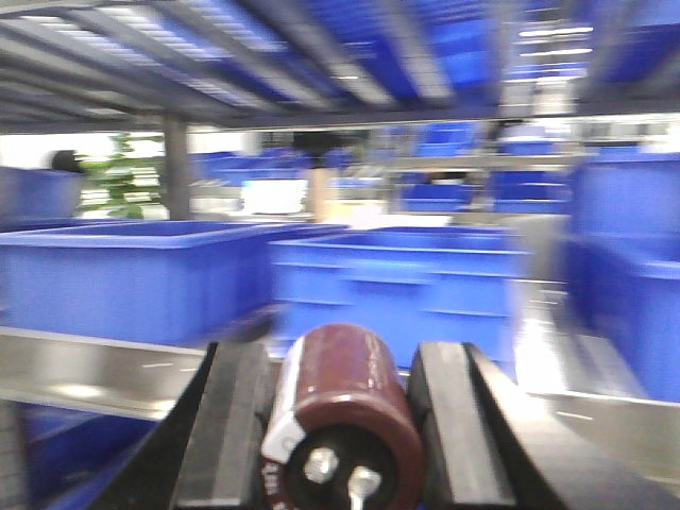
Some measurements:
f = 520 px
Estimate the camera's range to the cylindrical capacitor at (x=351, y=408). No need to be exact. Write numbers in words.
ten centimetres
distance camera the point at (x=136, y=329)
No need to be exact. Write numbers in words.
seventy-four centimetres
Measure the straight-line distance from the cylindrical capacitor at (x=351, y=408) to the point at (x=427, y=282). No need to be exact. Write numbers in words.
fifty-four centimetres
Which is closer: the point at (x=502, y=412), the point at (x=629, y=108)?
the point at (x=502, y=412)
